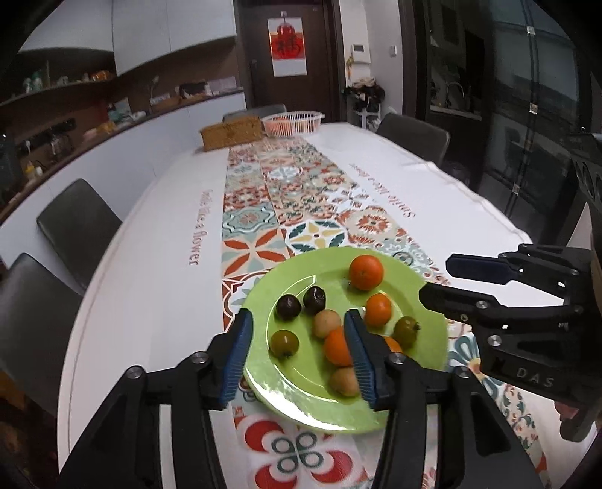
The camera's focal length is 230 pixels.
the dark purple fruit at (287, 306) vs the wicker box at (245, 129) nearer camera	The dark purple fruit.
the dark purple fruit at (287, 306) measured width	2.8 cm.
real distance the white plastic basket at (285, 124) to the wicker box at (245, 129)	16.4 cm.
